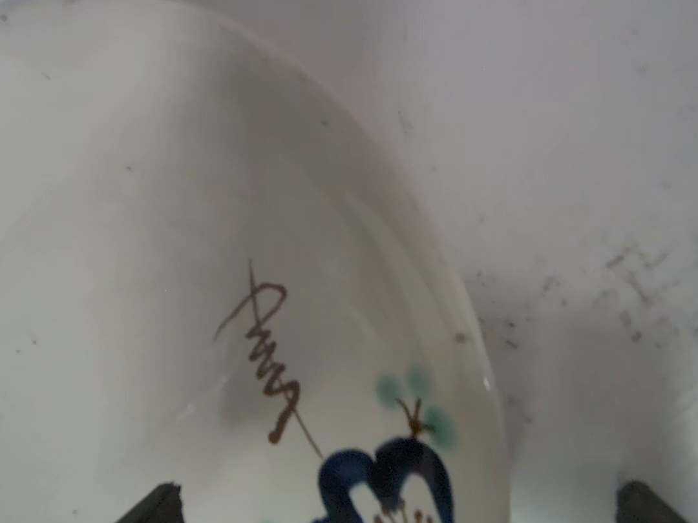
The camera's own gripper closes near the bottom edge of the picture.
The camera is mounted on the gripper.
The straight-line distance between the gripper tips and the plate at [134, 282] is 9 cm.
